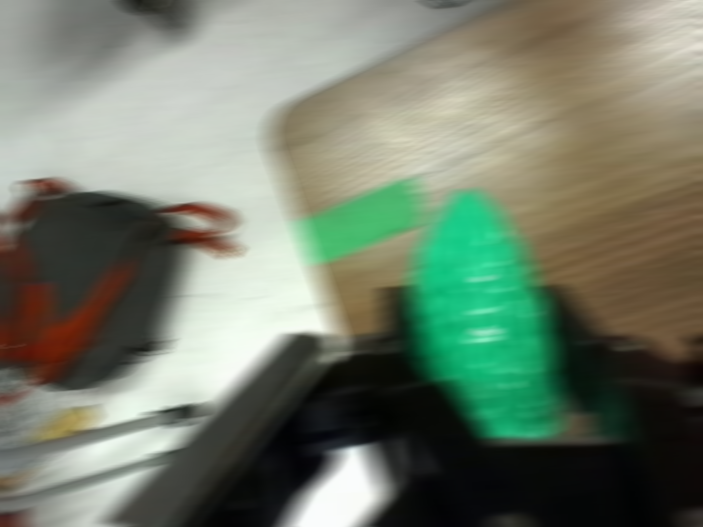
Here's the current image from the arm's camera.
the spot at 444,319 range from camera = 14.1 centimetres
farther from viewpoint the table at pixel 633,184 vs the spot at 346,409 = the table at pixel 633,184
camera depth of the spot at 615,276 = 22.8 centimetres
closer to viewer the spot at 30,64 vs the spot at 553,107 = the spot at 553,107
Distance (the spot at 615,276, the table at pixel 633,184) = 4.1 centimetres
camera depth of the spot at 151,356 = 110.3 centimetres
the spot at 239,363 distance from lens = 104.2 centimetres
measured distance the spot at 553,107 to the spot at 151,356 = 102.8 centimetres
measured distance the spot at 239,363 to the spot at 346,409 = 96.3 centimetres
